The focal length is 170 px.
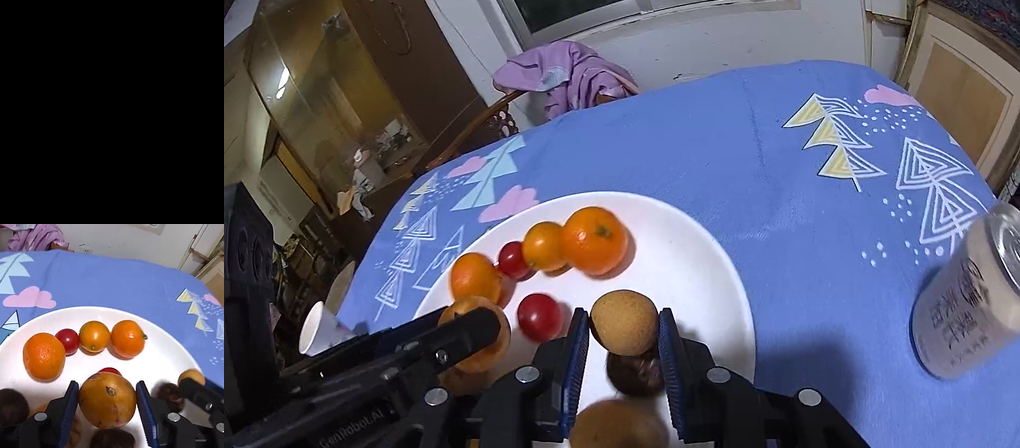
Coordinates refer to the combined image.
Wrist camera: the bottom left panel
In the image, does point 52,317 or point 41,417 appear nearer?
point 41,417

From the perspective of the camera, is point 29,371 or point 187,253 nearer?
point 29,371

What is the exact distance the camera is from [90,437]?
143 mm

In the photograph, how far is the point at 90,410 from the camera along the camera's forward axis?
0.346 ft

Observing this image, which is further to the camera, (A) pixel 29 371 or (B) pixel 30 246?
(B) pixel 30 246

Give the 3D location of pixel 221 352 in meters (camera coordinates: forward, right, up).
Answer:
(0.303, 0.238, -0.031)

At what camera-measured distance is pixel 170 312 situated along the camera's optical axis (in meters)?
0.32

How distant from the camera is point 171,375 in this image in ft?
0.69

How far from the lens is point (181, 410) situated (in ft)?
0.54

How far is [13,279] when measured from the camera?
0.820 feet

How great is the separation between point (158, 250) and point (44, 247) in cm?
90.4

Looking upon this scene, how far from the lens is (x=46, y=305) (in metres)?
0.23

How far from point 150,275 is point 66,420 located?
0.38m

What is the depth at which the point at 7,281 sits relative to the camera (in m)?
0.24

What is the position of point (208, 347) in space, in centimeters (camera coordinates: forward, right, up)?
(29.7, 19.6, -2.0)

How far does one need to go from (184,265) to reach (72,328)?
1385 millimetres

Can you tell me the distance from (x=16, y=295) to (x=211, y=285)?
1337 mm
